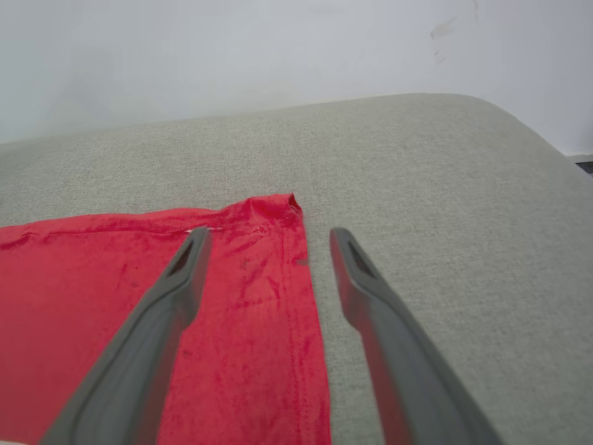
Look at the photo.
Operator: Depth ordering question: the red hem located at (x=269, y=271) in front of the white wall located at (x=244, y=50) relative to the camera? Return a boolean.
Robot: True
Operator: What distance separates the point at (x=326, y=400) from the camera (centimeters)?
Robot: About 14.7 cm
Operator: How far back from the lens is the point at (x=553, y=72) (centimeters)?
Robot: About 58.5 cm
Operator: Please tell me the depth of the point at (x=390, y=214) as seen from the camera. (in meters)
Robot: About 0.233 m
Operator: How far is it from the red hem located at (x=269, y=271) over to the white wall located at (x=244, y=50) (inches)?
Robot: About 17.5 in
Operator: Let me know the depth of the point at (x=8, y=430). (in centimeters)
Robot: About 13.2 cm
